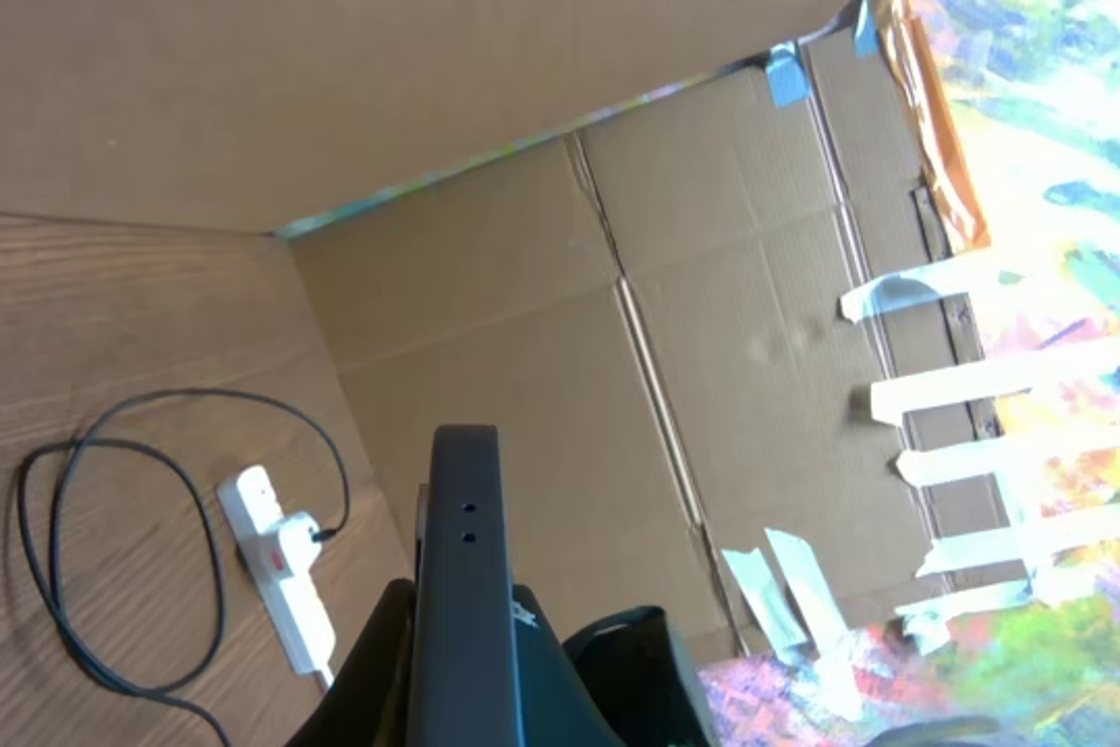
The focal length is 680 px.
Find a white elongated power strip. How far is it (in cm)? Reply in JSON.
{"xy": [272, 536], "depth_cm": 61.8}
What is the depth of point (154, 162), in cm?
50.8
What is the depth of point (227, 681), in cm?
55.5
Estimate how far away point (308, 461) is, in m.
0.83
